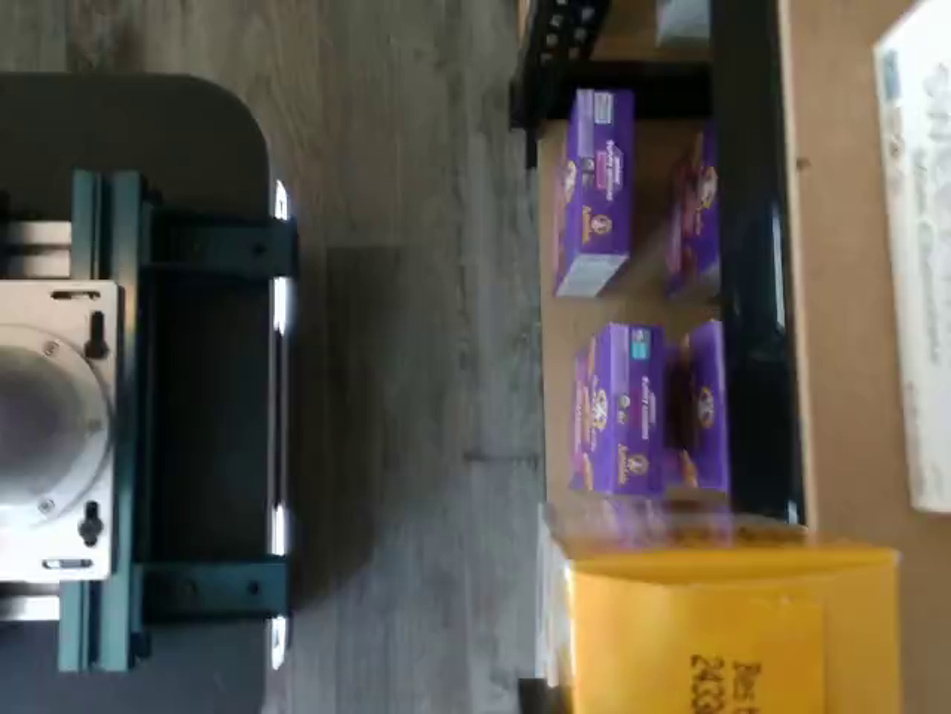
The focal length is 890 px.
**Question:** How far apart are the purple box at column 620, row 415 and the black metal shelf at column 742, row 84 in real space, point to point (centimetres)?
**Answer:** Around 42 cm, point to point.

